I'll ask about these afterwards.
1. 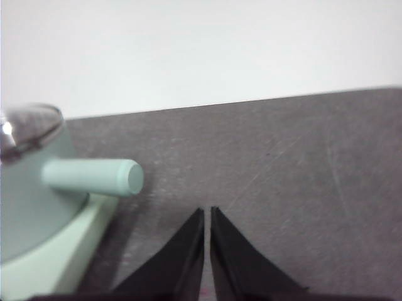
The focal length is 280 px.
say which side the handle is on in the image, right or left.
left
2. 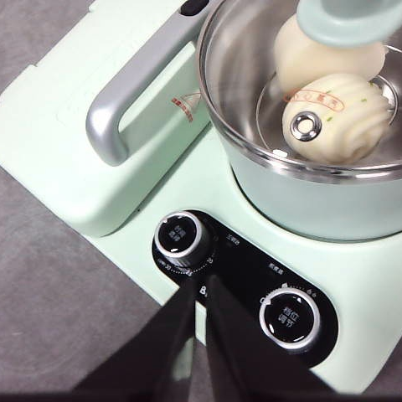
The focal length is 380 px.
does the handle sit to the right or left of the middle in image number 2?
left
